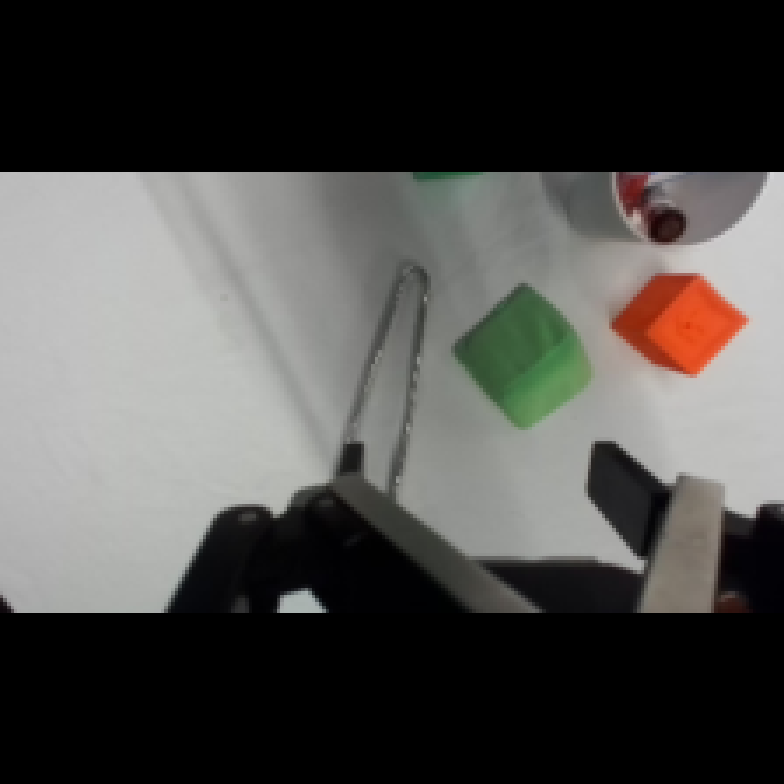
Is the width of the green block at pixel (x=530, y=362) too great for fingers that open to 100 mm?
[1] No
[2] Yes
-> 1
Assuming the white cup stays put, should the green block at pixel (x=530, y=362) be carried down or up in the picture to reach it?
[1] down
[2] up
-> 2
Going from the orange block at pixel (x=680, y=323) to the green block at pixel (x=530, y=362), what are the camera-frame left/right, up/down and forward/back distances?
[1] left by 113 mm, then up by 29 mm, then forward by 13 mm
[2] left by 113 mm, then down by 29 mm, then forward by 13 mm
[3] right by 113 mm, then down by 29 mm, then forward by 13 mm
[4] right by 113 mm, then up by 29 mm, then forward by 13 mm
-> 2
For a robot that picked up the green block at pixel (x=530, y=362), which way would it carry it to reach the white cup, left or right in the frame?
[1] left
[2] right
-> 2
